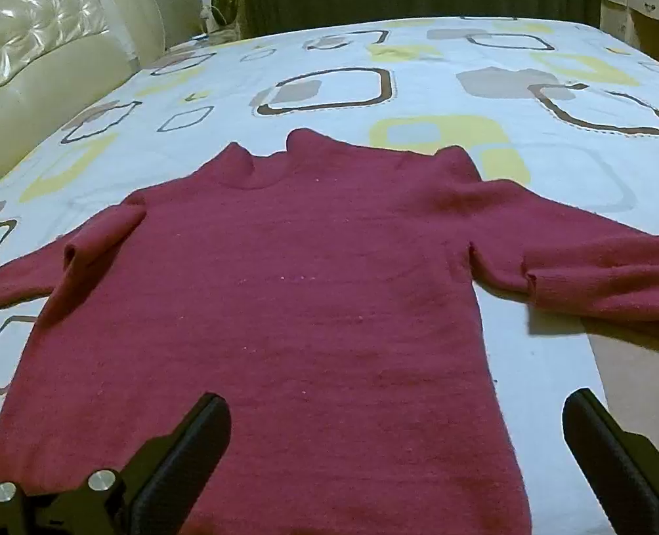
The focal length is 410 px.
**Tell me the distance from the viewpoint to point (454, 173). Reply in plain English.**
As far as I can tell, point (454, 173) is 35.1 centimeters from the camera.

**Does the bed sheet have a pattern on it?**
Yes, it is printed with rounded rectangular shapes.

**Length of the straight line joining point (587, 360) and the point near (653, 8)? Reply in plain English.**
Point (587, 360) and the point near (653, 8) are 253.5 centimeters apart.

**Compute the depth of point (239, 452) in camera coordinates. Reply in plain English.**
The camera is separated from point (239, 452) by 20.1 centimeters.

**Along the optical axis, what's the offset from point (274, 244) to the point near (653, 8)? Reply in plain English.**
The depth of the point near (653, 8) exceeds that of point (274, 244) by 103.4 centimeters.

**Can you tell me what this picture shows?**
A dark pink long-sleeved top is spread out on a bed with a patterned sheet, with two black gripper fingers in the foreground.

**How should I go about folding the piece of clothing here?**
Straighten the sleeves, then fold them inward.

